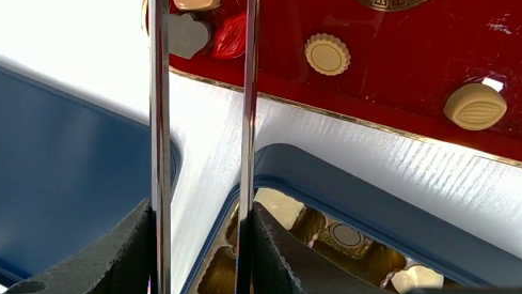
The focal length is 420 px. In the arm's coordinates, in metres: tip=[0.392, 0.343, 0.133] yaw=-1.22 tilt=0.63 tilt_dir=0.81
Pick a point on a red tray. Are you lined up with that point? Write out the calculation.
Red tray: pixel (469, 22)
Going straight down, the gripper lands at: (260, 133)
Gap right in the image: about 0.099 m
Gap up in the image: about 0.065 m
Image right, in the arm's axes = (cos(yaw), sin(yaw)) = (cos(-1.22), sin(-1.22)) = (0.344, -0.939)
Image up, in the arm's axes = (-sin(yaw), cos(yaw)) = (0.939, 0.344)
Move = gap right * image right + gap up * image up = 0.099 * (0.344, -0.939) + 0.065 * (0.939, 0.344) = (0.095, -0.071) m
New position = tip + move = (0.392, 0.343) + (0.095, -0.071) = (0.487, 0.272) m
Length of the move = sqrt(0.095^2 + (-0.071)^2) = 0.119 m
Lined up (within 0.02 m)? 0.119 >= 0.02, so no
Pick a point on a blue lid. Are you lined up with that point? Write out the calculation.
Blue lid: pixel (44, 169)
Going straight down, the gripper lands at: (260, 133)
Gap right in the image: about -0.160 m
Gap up in the image: about -0.042 m
Image right, in the arm's axes = (cos(yaw), sin(yaw)) = (cos(-1.22), sin(-1.22)) = (0.344, -0.939)
Image up, in the arm's axes = (-sin(yaw), cos(yaw)) = (0.939, 0.344)
Move = gap right * image right + gap up * image up = -0.160 * (0.344, -0.939) + (-0.042) * (0.939, 0.344) = (-0.094, 0.136) m
New position = tip + move = (0.392, 0.343) + (-0.094, 0.136) = (0.298, 0.479) m
Length of the move = sqrt((-0.094)^2 + 0.136^2) = 0.165 m
Lined up (within 0.02 m)? 0.165 >= 0.02, so no
